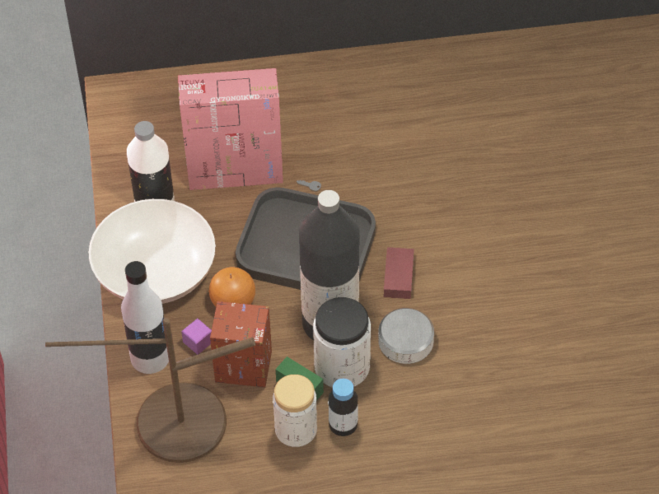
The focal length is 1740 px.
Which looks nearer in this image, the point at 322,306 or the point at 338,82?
the point at 322,306

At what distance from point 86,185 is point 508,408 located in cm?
166.8

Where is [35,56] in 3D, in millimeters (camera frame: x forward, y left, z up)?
(4240, 719, 466)

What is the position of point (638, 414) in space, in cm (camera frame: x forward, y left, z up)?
(259.6, -46.2, -25.1)

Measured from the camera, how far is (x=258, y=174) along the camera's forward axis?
284.1 centimetres

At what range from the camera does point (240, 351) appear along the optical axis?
2557 mm

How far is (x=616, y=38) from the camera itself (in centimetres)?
305.1

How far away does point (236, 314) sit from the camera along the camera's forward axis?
256.0cm

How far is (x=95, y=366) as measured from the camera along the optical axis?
3.706 metres

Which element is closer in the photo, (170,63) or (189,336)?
(189,336)

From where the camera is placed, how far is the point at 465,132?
292.5 centimetres

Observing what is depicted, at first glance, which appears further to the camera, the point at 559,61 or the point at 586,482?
the point at 559,61

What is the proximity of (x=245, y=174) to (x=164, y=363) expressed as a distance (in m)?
0.371

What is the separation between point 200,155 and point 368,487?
2.037 ft

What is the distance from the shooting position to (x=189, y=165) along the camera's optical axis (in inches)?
110.47

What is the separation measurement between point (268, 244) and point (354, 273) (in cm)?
27.0

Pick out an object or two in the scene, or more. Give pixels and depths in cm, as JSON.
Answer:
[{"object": "cube", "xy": [197, 336], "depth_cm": 264.6}, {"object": "bowl", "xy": [154, 243], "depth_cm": 278.7}]

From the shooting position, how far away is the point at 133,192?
2.806 m
